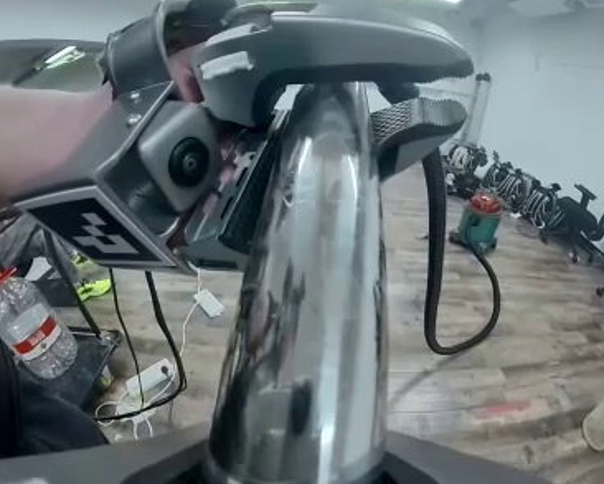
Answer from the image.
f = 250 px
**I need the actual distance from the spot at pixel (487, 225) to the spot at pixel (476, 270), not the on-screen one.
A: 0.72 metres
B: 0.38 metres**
B: 0.38 metres

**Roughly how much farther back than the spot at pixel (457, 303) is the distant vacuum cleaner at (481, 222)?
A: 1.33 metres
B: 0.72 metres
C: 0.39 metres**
C: 0.39 metres

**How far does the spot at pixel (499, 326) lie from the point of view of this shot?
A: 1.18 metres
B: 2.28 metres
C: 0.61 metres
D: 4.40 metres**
A: 1.18 metres

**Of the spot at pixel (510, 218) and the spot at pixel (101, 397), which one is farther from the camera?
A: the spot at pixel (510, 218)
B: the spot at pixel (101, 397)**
A: the spot at pixel (510, 218)

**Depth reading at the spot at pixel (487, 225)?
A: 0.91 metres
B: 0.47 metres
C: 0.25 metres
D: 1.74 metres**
D: 1.74 metres

